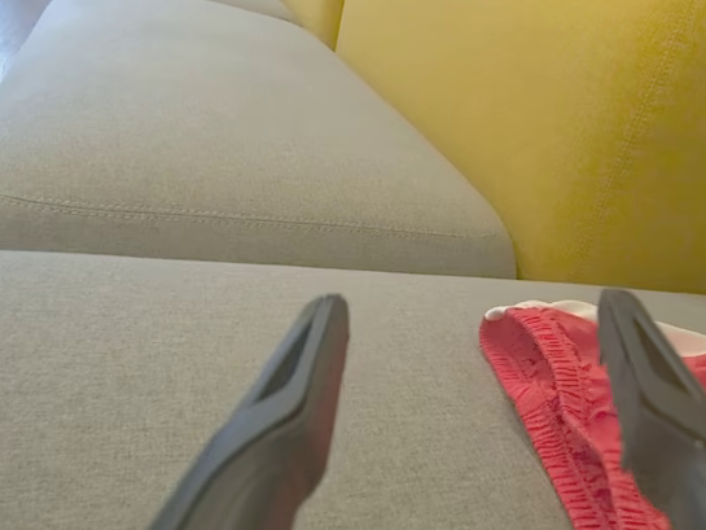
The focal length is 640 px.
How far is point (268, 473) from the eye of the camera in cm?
7.6

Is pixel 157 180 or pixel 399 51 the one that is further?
pixel 399 51

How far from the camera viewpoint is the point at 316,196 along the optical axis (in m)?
0.651

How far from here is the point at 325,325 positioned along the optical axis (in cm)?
9.7

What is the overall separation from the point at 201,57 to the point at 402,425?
78.4 cm

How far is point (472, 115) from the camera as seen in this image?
921 mm

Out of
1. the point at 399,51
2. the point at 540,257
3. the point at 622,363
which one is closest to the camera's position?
the point at 622,363

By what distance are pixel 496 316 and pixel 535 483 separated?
10.8 cm

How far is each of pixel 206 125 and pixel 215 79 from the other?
0.185m

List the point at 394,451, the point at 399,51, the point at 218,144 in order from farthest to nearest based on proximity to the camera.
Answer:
1. the point at 399,51
2. the point at 218,144
3. the point at 394,451

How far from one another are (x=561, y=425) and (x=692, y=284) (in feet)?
1.856

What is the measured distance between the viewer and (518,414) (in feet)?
1.061

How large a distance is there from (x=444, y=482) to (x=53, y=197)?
42.8 centimetres

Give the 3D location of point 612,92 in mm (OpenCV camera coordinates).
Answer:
(280, -188, 649)

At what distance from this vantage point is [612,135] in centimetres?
65.1

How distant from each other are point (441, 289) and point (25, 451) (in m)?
0.289

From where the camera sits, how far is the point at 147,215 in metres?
0.582

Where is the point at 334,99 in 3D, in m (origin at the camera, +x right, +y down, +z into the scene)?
(-0.025, -0.246, 0.956)

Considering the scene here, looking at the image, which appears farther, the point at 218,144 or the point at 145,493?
the point at 218,144

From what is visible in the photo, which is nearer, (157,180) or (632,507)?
(632,507)

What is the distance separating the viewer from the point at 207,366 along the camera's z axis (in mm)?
332

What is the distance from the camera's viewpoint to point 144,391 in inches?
12.11

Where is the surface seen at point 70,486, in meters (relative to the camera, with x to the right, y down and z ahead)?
(-0.104, 0.083, 0.256)
